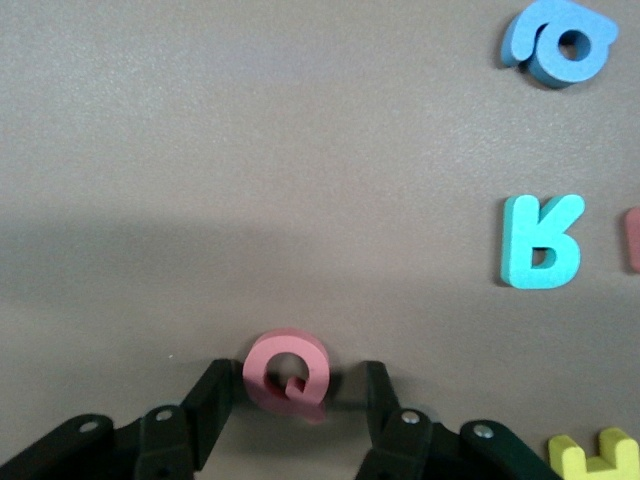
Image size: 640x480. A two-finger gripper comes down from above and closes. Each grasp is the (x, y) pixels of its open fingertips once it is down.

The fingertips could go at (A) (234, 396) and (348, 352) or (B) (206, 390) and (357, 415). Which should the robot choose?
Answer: A

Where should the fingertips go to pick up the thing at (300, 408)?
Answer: [[218, 360], [355, 386]]

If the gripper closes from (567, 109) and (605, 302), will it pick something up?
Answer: No

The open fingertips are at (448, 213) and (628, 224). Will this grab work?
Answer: Yes

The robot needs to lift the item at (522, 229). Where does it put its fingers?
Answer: [[473, 239], [599, 239]]

